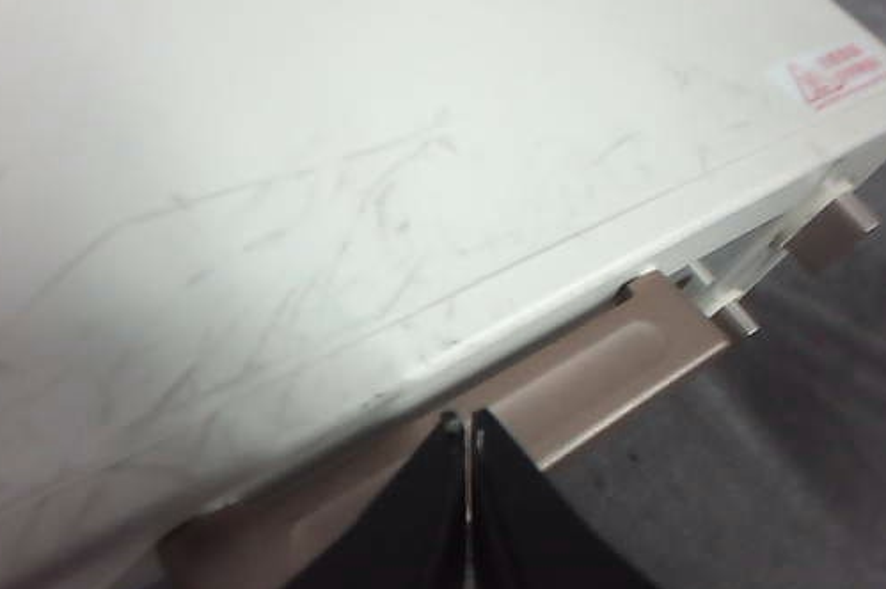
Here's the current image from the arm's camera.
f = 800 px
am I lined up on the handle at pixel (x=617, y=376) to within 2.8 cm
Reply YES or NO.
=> NO
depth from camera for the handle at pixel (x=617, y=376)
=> 18.5 cm
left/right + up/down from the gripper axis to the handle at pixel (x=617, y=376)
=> right by 3.3 cm; down by 2.3 cm
